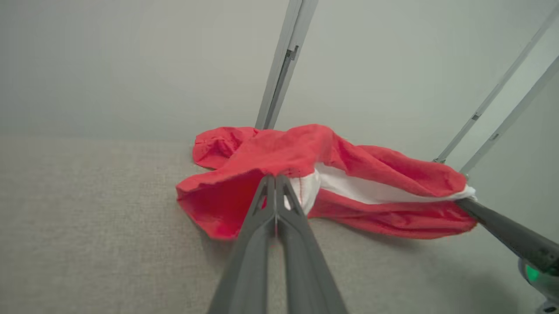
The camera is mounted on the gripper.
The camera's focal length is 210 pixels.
[request] How far into the scene is the metal post at column 283, row 65, counting from the camera (metres)? Number only.
[reply] 0.548
[request] Say whether the point at column 211, row 107 sits closer to the lens than the point at column 240, row 19 does. (Y/N)
[reply] N
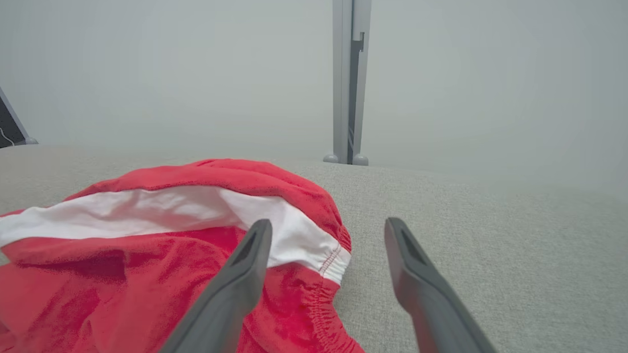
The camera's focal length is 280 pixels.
[request] How far into the scene is the garment at column 147, row 258, counting from the camera (metres)? Number only.
[reply] 0.158
[request] Say whether the point at column 289, row 9 sits closer to the lens than the point at column 253, row 190 does. (Y/N)
[reply] N
